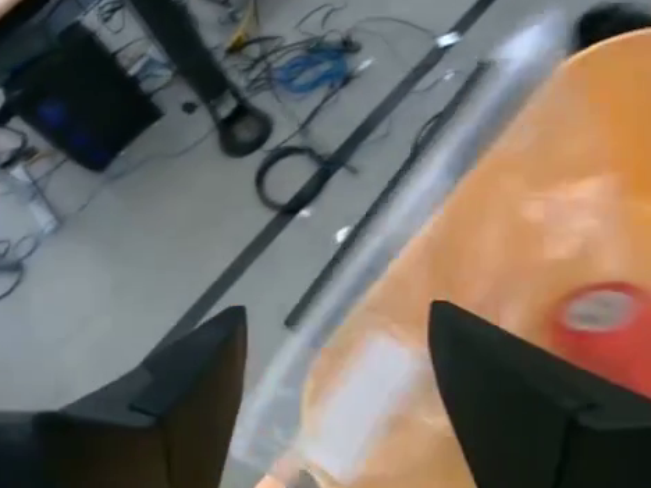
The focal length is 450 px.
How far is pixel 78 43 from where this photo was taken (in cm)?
187.9

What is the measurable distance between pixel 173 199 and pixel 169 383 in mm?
1954

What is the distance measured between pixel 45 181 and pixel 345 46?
1.73 metres

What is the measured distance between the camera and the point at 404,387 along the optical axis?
214 mm

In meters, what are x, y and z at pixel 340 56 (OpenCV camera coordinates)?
(0.063, -0.840, 2.022)

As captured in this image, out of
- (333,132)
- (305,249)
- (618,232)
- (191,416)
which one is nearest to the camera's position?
(191,416)

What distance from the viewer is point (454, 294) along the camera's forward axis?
247 millimetres

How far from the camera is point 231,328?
86mm

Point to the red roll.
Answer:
(612, 334)

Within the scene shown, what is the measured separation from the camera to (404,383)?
0.704 ft

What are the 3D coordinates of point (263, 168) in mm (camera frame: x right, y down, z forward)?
(-250, -301, 1802)

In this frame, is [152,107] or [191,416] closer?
[191,416]

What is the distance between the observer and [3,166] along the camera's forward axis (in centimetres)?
213.0

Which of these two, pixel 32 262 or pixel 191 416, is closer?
pixel 191 416

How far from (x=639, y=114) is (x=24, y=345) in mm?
2099

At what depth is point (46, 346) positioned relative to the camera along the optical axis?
170.7cm

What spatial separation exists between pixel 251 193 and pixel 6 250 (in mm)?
1361

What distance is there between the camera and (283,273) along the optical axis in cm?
153.0
